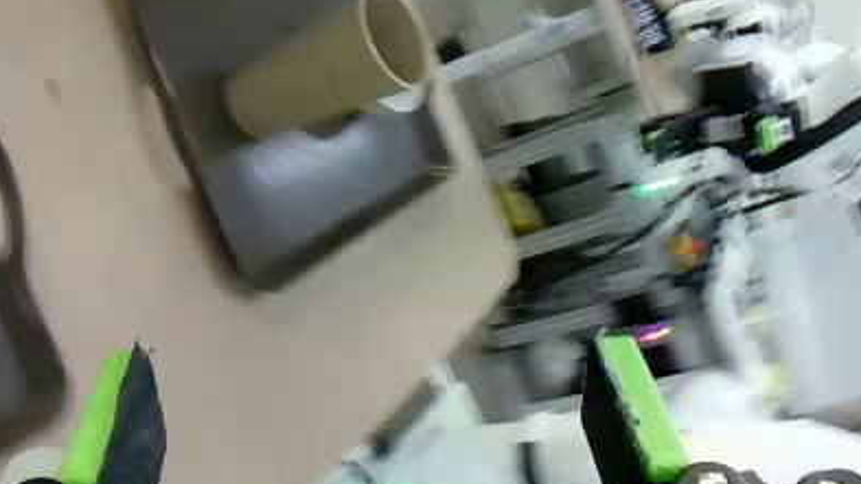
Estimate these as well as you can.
Does the tan tumbler at <362, 53> fit in 2.3 inches of space side to side?
=> No.
The tan tumbler at <362, 53>: how long (inches)?
=> It measures roughly 6.6 inches.
Work out how far the tan tumbler at <362, 53> is from the camera's viewpoint. Use inches.
=> I'd say 22.4 inches.
